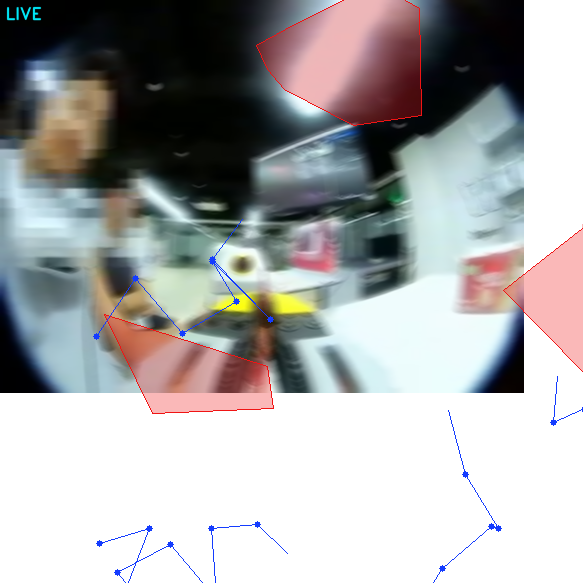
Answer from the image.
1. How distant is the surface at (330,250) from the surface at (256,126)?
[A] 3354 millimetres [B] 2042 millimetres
[B]
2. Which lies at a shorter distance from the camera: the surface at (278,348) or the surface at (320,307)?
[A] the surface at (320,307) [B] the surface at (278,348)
[B]
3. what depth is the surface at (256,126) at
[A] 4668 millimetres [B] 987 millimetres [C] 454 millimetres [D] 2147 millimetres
[D]
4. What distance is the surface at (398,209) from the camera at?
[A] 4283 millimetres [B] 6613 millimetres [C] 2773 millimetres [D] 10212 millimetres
[C]
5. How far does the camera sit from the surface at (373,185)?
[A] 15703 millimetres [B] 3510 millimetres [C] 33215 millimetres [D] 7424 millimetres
[B]
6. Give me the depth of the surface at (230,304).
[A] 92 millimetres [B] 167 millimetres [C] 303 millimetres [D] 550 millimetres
[A]
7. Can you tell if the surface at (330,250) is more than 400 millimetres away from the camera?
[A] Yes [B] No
[A]
